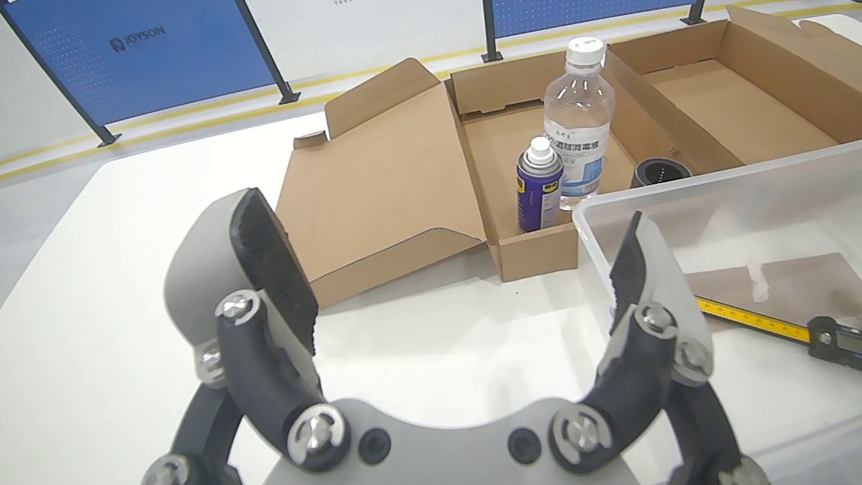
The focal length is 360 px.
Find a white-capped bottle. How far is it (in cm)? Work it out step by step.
Pixel: (581, 99)
Opposite edges: (545, 123), (609, 123)
Apparent size = 609 - 545 = 64 px
Actual size ≈ 5.8 cm
Depth = focal length * actual size / apparent size = 360 * 5.8 / 64 = 32.6 cm
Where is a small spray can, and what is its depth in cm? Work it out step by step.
Pixel: (541, 165)
Opposite edges: (517, 184), (560, 184)
Apparent size = 560 - 517 = 43 px
Actual size ≈ 4.0 cm
Depth = focal length * actual size / apparent size = 360 * 4.0 / 43 = 33.5 cm
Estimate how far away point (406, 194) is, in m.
0.401
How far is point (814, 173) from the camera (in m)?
0.304
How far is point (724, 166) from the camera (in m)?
0.365
